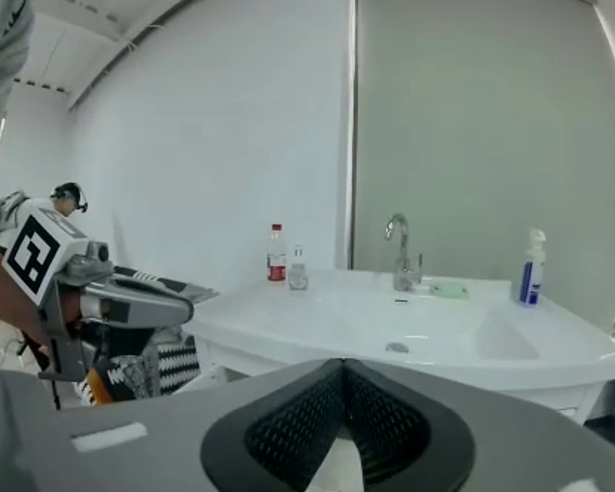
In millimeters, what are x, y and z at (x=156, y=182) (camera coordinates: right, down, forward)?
(-956, -391, 1299)

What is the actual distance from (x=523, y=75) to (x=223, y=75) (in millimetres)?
1498

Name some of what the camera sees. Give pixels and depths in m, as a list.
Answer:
- spray bottle (531, 269): 0.463 m

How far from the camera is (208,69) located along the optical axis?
3.511 ft

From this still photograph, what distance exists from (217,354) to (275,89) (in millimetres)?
1044

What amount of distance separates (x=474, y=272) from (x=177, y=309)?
1.038 meters

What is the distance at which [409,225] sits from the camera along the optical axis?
909mm

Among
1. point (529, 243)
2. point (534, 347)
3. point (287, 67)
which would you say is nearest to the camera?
point (534, 347)

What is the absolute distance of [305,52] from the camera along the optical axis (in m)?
0.841

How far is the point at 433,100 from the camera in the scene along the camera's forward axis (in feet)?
2.596

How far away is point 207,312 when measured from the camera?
0.523m

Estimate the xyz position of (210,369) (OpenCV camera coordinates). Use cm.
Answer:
(-25.3, 30.6, 52.0)

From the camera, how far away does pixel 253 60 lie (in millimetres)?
948

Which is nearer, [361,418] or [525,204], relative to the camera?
[361,418]

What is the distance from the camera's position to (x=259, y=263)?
1.024 metres

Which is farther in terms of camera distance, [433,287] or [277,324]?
[433,287]

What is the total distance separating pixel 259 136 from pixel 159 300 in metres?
0.913

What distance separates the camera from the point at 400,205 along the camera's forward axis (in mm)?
917
